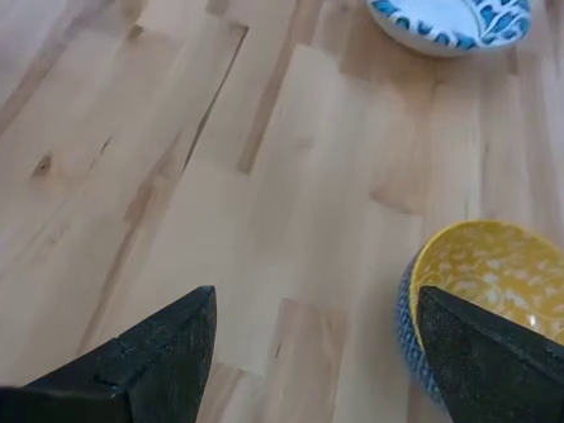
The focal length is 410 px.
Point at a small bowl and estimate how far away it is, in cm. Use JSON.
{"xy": [453, 18], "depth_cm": 42.5}
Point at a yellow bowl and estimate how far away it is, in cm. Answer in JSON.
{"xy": [484, 260], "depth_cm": 26.2}
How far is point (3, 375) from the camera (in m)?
0.206
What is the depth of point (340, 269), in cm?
27.2
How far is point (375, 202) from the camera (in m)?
0.303
